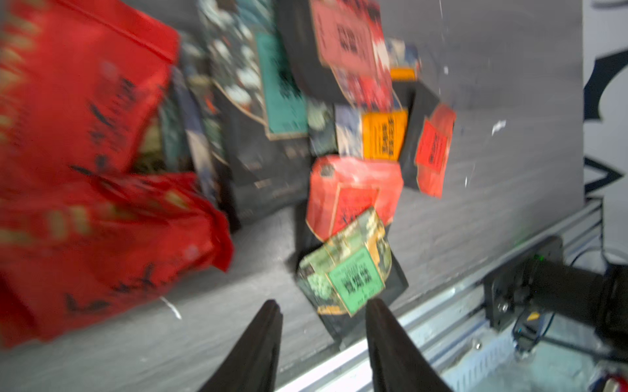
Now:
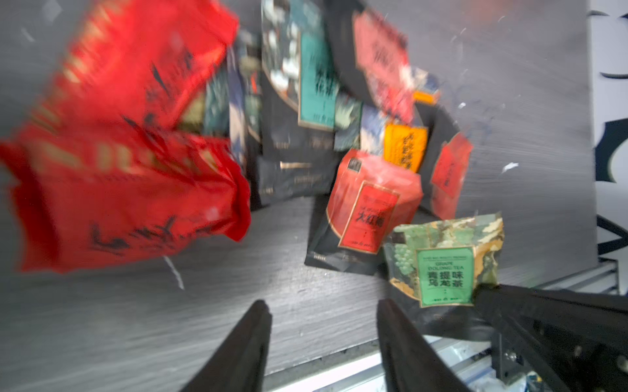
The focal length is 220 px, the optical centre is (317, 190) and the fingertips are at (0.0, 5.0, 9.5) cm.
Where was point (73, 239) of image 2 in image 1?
[48, 312]
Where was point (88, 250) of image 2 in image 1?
[68, 317]
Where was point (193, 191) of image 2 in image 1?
[166, 232]
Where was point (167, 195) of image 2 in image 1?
[138, 245]
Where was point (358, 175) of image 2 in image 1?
[333, 180]
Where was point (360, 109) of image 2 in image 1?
[332, 107]
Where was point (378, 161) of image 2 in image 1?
[353, 161]
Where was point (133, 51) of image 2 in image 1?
[61, 90]
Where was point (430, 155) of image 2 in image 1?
[412, 135]
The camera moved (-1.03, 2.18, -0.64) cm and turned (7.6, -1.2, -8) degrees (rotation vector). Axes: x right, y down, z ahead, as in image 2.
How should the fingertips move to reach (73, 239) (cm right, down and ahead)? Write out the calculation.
Same point in image 1: (48, 312)
Lens distortion: small
Corrected for the turn = (48, 312) rotated by (-7.6, 1.2, 8) degrees = (23, 307)
Shift in y = 307 − 239 = 68 px
Pixels from centre = 307 − 190 = 117 px
Depth = (focal length × move down − pixels from centre × move ahead) / shift = (220 × 2.18 − 117 × (-0.64)) / 68 = (479.6 − (-74.88)) / 68 = 554.48 / 68 = 8.2 cm
Right of the camera = (x − centre x) × depth / focal length = (73 − 317) × 8.2 / 220 = -9.1 cm
Down from the camera = (y − centre y) × depth / focal length = (239 − 190) × 8.2 / 220 = 1.8 cm
Offset = (right, down, depth) − fingertips = (-9.1, 1.8, 8.2) − (0.0, 5.0, 9.5) = (-9.1, -3.2, -1.3) cm
Would the fingertips close on that exact spot? no
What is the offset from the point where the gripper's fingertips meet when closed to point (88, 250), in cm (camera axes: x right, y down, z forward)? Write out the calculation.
Same point in image 1: (68, 317)
Lens distortion: small
Corrected for the turn = (68, 317) rotated by (-7.6, 1.2, 8) degrees = (41, 316)
Shift in y = 316 − 250 = 66 px
Pixels from centre = 316 − 190 = 126 px
Depth = (focal length × move down − pixels from centre × move ahead) / shift = (220 × 2.18 − 126 × (-0.64)) / 66 = (479.6 − (-80.64)) / 66 = 560.24 / 66 = 8.5 cm
Right of the camera = (x − centre x) × depth / focal length = (88 − 317) × 8.5 / 220 = -8.8 cm
Down from the camera = (y − centre y) × depth / focal length = (250 − 190) × 8.5 / 220 = 2.3 cm
Offset = (right, down, depth) − fingertips = (-8.8, 2.3, 8.5) − (0.0, 5.0, 9.5) = (-8.8, -2.7, -1.0) cm
Would the fingertips close on that exact spot? no
